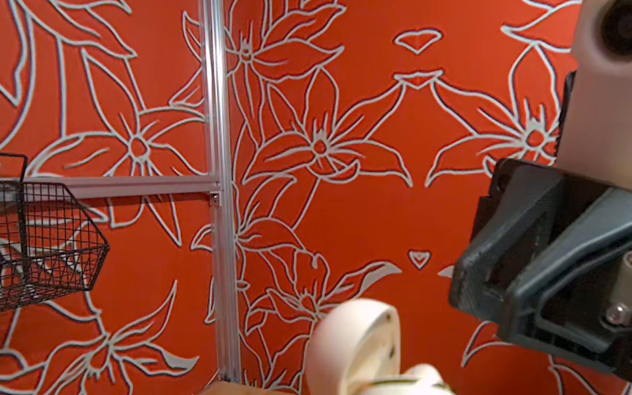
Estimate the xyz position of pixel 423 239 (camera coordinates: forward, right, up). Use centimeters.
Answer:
(80.0, 20.5, -7.4)

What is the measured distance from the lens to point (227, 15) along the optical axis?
989 millimetres

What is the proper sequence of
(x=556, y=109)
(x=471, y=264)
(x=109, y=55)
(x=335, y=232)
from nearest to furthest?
(x=471, y=264) → (x=556, y=109) → (x=109, y=55) → (x=335, y=232)

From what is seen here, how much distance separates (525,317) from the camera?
4.87 inches

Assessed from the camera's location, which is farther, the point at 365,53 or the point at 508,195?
the point at 365,53

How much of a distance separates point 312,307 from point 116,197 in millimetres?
402

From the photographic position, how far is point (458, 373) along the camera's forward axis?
777 mm

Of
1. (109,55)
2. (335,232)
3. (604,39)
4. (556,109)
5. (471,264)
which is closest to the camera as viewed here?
(471,264)

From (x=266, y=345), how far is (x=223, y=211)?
0.288m

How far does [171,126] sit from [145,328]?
353mm

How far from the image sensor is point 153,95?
2.891 feet

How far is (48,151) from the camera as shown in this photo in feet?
2.379

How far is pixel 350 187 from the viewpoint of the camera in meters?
0.869

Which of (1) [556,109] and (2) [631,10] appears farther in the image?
(1) [556,109]

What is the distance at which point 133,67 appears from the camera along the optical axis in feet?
2.772

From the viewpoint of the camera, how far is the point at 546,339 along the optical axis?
0.437 ft

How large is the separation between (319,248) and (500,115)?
42.4cm

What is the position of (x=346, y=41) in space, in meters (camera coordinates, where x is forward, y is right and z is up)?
(0.853, 0.067, 0.272)

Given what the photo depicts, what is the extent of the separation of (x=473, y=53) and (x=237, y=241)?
60.8cm

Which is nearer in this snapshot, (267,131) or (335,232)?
(335,232)

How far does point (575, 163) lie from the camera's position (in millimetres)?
178

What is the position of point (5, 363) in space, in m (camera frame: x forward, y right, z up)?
(0.678, -0.409, -0.213)

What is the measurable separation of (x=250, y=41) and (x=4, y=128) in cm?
45.2
